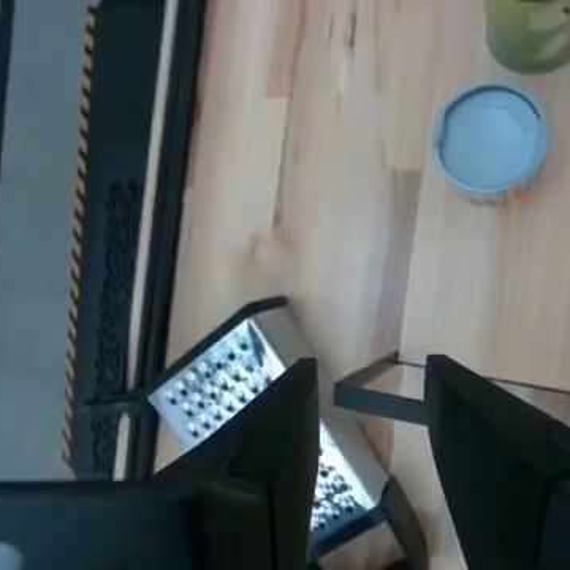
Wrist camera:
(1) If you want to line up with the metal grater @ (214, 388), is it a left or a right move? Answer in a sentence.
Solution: The side of the gripper that the metal grater @ (214, 388) is on is the left.
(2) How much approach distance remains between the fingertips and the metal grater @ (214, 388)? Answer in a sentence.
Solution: Along where the gripper points, the separation between its tips and the metal grater @ (214, 388) is 24.7cm.
